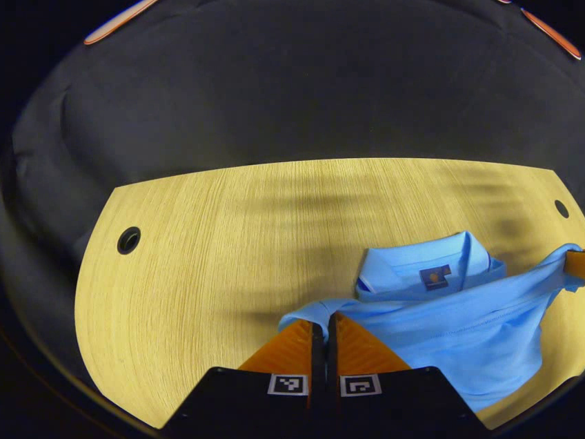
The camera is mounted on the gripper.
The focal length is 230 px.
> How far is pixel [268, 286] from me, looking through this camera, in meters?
0.240 m
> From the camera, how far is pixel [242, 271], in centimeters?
25.6 cm
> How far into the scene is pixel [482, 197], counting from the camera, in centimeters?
26.7 cm
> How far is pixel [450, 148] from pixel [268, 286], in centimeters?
37.4 cm
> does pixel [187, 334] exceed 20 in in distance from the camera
No
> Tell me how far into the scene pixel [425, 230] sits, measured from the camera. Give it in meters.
0.253 m
